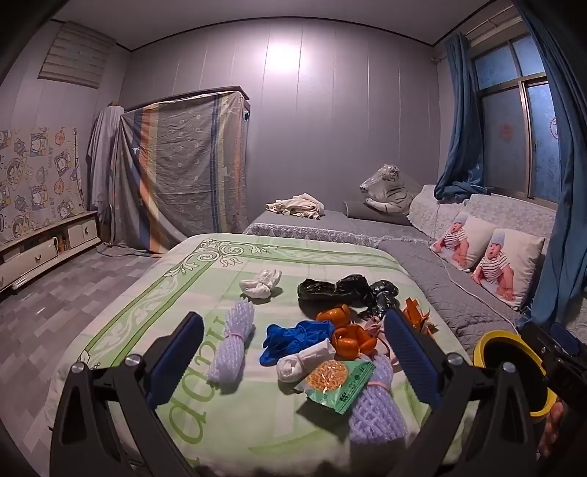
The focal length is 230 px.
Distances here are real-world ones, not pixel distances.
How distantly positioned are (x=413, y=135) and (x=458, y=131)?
0.802 m

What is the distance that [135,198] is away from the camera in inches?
77.61

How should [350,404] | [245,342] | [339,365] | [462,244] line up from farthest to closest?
[462,244] > [245,342] > [339,365] > [350,404]

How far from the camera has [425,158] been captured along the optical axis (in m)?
2.195

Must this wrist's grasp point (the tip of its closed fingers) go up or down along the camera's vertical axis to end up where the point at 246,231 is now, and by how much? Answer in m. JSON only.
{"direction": "up", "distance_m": 0.163}

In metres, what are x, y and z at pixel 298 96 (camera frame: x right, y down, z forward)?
(0.047, -1.704, 2.086)

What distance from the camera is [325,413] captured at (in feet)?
0.673

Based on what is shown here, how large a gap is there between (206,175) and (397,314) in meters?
2.120

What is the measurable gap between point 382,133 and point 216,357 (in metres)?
2.627

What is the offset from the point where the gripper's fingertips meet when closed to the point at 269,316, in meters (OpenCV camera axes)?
(-0.044, 0.088, 0.270)

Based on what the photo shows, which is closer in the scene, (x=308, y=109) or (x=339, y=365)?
(x=339, y=365)

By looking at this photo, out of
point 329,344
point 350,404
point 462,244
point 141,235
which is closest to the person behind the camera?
point 350,404

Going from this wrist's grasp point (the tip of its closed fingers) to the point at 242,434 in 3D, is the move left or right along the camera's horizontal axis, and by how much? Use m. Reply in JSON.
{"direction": "left", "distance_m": 0.054}

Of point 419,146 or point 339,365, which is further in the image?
point 419,146

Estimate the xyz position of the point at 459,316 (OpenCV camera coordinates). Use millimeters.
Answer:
(587, 237, 616)

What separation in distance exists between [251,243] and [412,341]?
0.702 m

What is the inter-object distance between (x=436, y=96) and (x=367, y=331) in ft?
10.162

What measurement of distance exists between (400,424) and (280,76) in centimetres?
284.6

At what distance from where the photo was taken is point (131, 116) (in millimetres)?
1685

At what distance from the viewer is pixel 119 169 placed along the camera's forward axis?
187.4 cm

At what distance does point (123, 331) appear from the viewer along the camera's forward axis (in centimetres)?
28.7

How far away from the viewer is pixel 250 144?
2.281 meters

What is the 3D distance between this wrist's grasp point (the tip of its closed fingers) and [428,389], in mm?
88

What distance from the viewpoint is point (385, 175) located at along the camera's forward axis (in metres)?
2.028

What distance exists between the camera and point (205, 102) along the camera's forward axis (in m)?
1.672

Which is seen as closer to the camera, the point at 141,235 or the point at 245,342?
the point at 245,342

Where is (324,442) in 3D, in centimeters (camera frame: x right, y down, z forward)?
(3.2, 19.9, 16.8)
